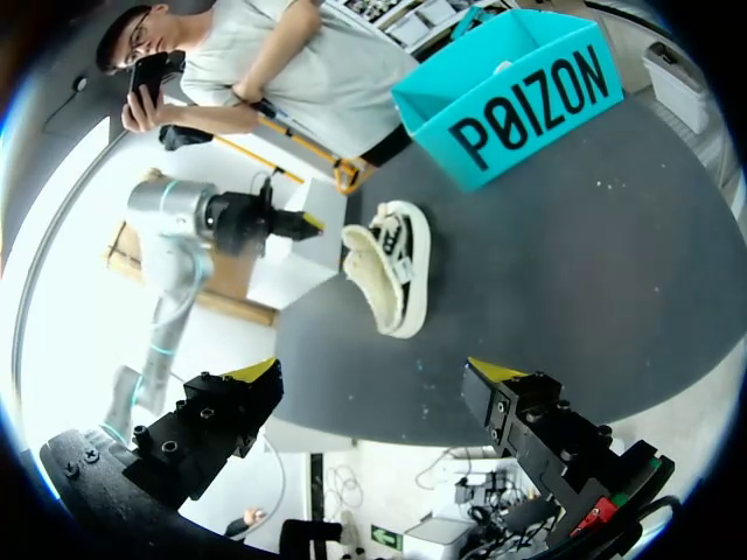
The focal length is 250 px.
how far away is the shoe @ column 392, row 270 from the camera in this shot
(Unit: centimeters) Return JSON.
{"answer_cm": 36.6}
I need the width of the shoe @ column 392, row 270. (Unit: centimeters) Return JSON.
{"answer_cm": 14.4}
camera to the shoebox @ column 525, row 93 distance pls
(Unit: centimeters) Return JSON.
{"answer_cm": 22.1}
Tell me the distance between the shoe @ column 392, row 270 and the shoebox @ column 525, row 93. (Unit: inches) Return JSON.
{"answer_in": 13.3}
